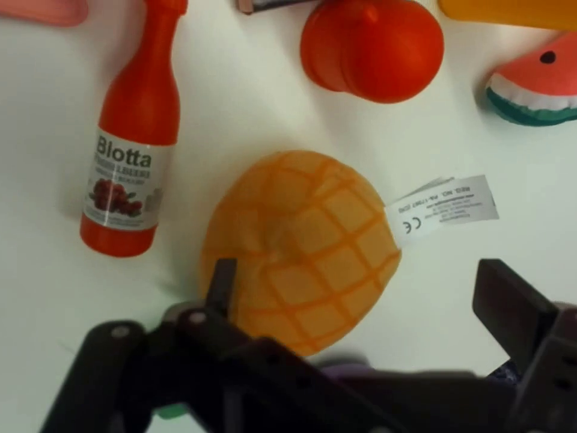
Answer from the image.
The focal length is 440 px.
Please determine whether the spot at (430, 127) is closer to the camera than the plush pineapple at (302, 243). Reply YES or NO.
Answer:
NO.
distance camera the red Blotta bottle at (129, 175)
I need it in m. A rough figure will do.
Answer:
About 0.18 metres.
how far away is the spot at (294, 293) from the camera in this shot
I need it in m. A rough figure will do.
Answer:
About 0.18 metres.
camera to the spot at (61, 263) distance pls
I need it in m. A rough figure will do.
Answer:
About 0.21 metres.
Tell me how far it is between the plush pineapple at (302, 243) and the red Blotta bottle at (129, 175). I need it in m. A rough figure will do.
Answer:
About 0.07 metres.
